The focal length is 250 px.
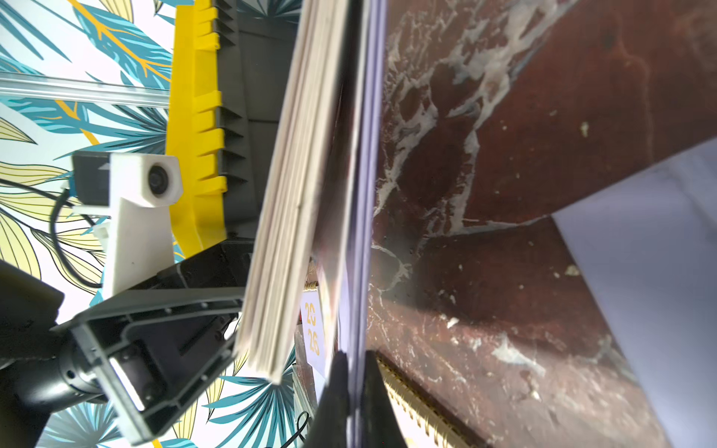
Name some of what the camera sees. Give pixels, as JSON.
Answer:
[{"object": "page block", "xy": [279, 194]}]

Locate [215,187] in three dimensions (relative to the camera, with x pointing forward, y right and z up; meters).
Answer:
(0.221, -0.120, 0.027)

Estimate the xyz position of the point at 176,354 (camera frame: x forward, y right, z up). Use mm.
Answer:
(133, -93, -66)

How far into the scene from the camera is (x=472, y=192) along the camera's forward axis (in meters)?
0.142

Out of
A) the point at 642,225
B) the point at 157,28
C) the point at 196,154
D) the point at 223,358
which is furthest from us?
the point at 157,28

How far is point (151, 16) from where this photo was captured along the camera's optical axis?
44.4 cm

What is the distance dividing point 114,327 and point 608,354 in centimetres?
20.6

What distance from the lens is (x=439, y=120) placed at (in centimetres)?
16.1

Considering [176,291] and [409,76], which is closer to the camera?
[176,291]

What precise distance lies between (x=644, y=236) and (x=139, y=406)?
213 millimetres

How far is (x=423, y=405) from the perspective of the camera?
186 millimetres

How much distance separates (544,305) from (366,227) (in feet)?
0.330

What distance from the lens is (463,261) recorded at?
15.1 cm

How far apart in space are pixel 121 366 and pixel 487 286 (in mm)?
181

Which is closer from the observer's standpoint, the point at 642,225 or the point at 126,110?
the point at 642,225

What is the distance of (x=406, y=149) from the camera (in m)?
0.194

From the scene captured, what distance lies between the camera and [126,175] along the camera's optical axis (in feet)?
0.489

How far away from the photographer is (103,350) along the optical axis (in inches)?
4.38
